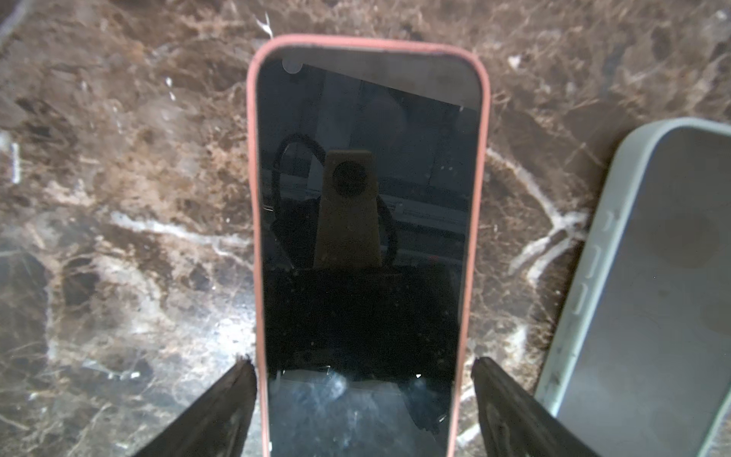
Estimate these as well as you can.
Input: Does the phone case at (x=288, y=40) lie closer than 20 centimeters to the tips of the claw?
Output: Yes.
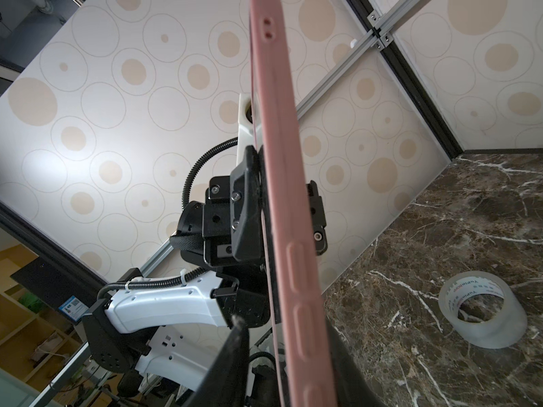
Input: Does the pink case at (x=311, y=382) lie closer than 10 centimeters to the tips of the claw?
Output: Yes.
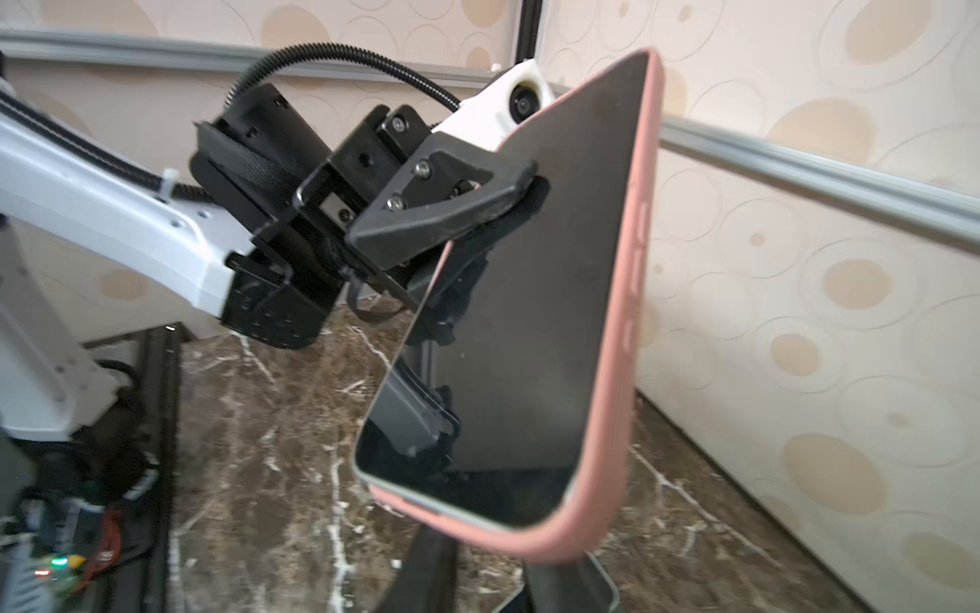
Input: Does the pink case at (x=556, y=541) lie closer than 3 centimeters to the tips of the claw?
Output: No.
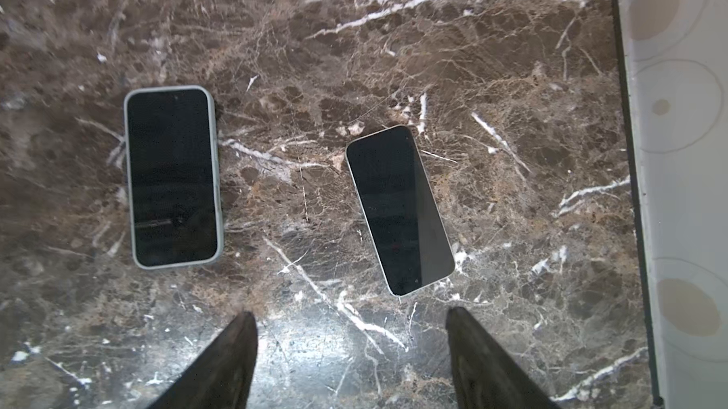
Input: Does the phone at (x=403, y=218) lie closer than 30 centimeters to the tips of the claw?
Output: Yes.
